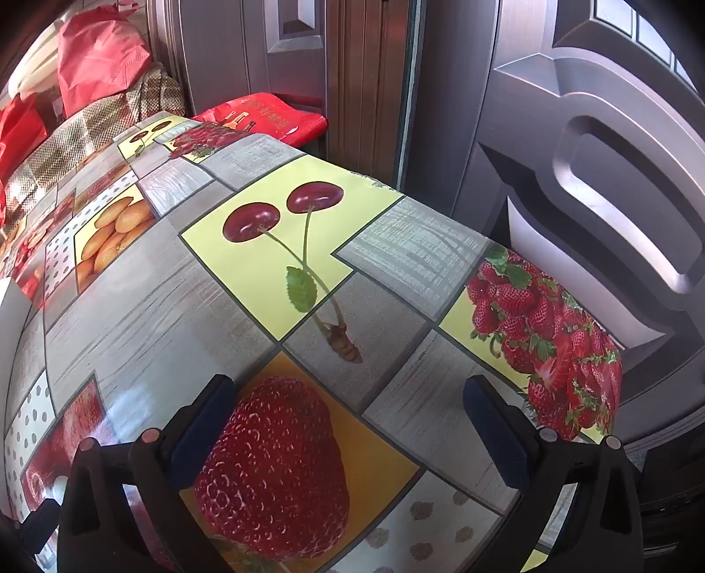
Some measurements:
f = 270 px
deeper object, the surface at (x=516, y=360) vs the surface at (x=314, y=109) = the surface at (x=314, y=109)
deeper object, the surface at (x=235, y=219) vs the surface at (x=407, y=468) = the surface at (x=235, y=219)
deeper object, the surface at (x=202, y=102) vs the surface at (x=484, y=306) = the surface at (x=202, y=102)
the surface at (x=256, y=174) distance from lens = 200 millimetres
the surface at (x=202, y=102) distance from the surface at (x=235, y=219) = 662 millimetres
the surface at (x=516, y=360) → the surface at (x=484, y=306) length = 33 millimetres
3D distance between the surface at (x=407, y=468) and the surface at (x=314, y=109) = 640 millimetres
